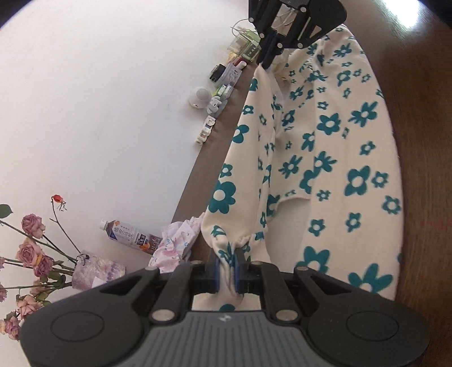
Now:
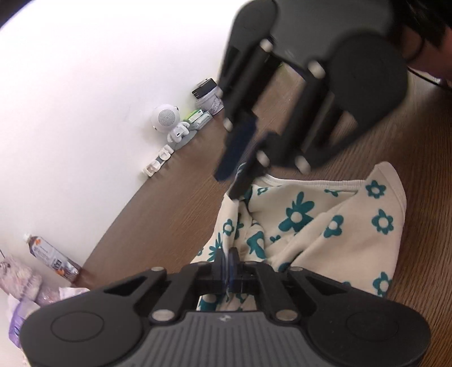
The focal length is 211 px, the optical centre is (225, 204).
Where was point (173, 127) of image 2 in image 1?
[209, 100]
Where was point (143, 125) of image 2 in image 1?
[184, 108]
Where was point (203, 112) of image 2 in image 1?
[226, 86]
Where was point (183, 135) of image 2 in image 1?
[218, 105]
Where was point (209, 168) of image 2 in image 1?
hidden
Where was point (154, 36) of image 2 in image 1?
[163, 48]
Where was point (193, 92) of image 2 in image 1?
[210, 78]
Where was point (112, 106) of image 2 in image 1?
[154, 100]
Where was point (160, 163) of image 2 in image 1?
[209, 128]
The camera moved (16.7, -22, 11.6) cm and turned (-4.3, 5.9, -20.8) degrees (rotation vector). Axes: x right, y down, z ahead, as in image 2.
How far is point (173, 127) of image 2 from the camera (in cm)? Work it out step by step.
In image 1: (209, 100)
Lens distortion: too large to triangulate
Estimated depth ≈ 55.4 cm
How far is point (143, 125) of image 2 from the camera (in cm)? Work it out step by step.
In image 1: (184, 108)
Lens distortion: too large to triangulate
Estimated depth ≈ 56.1 cm
